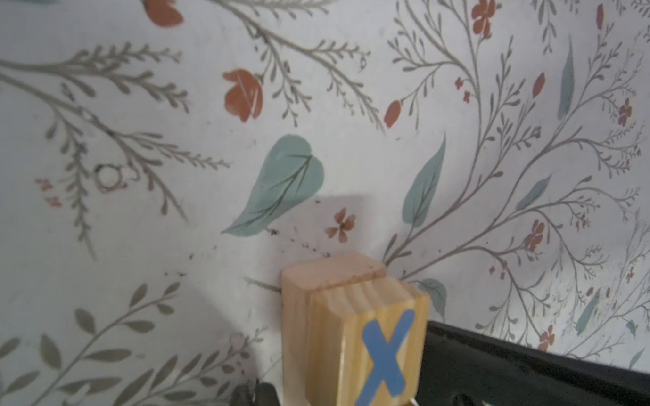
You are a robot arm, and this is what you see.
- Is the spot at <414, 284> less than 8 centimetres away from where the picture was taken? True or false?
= false
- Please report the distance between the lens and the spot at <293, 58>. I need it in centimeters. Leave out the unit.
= 9
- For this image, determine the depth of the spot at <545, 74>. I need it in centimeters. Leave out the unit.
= 16
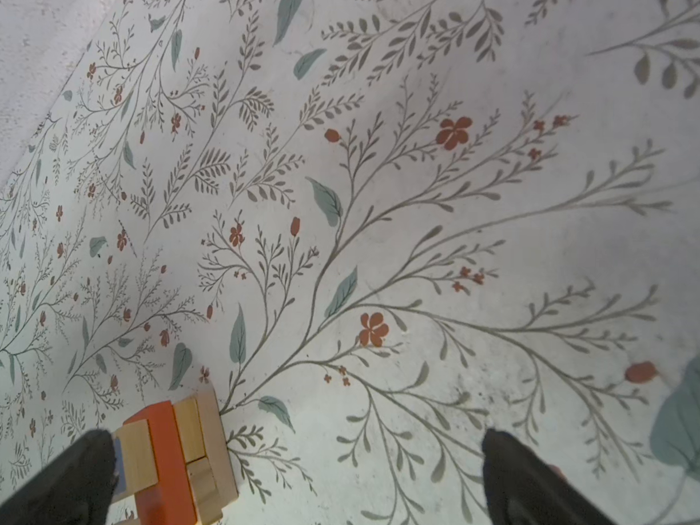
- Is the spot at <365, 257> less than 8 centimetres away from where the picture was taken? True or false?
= false
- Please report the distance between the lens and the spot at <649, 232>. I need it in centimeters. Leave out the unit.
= 14
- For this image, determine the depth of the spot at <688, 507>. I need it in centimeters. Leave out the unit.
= 13
